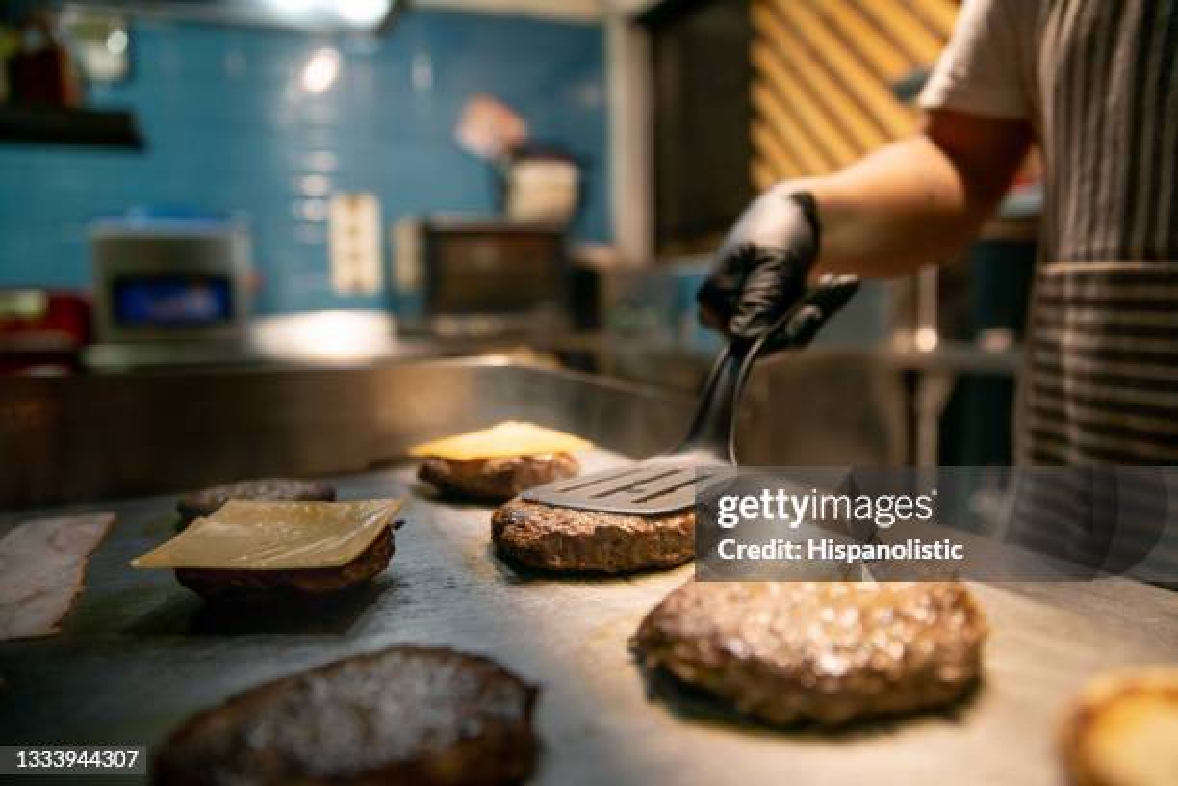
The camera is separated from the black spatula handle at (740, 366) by 59.9 cm.
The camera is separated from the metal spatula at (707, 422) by 59.3 cm.
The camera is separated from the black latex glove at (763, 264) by 65.4 cm.
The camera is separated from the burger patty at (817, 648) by 40.5 cm.
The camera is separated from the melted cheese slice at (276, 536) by 49.4 cm.
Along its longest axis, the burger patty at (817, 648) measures 12.0 cm.
